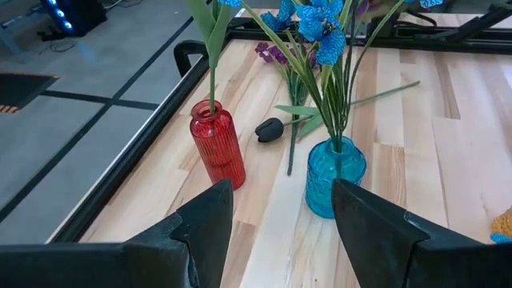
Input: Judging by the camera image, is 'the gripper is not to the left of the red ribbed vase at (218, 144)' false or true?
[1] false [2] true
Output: 2
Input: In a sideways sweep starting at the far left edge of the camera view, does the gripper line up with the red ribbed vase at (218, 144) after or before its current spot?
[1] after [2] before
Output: 2
